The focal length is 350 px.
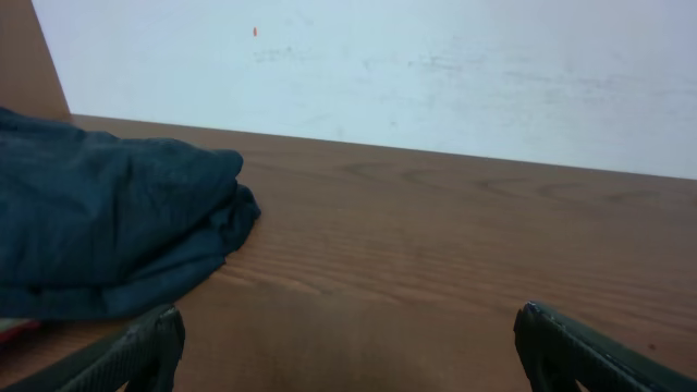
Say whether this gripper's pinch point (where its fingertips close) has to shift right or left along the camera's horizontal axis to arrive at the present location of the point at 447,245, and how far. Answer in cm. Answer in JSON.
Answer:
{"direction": "right", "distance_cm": 10.8}

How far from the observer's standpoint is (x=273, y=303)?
1.009 feet

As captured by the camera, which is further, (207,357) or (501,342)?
(501,342)

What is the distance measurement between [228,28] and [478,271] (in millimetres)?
497

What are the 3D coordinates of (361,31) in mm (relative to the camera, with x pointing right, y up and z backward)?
(14, 247, -525)

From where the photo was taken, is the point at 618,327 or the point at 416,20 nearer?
the point at 618,327

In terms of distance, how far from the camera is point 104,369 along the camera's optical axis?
6.6 centimetres

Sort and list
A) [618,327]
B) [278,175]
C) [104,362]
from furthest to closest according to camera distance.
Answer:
[278,175] > [618,327] > [104,362]

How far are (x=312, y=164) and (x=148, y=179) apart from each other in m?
0.279

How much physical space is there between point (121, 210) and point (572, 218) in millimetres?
503

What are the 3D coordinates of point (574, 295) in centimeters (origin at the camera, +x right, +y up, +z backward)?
(21.9, -9.7, -34.4)

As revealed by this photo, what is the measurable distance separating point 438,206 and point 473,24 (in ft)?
0.891

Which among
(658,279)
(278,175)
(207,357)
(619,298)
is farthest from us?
(278,175)

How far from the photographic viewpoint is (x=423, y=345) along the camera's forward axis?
283 mm

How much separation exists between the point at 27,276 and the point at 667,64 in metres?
0.757

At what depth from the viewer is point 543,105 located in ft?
1.815

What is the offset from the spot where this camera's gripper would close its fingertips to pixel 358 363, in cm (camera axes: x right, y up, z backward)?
(0.7, -9.1, -17.0)

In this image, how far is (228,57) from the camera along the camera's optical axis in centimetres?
56.2

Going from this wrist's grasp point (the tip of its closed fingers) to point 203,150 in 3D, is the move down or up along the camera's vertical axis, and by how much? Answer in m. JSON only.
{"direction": "up", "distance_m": 0.076}

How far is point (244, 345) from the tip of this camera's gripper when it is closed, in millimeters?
209

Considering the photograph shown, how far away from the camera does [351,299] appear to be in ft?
1.043

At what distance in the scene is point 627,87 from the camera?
0.530 metres

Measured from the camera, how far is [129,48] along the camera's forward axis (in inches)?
22.50

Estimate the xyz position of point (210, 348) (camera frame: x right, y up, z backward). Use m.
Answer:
(-0.106, -0.115, -0.266)

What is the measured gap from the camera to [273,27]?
0.534 m

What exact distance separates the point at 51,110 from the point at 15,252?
0.571 meters
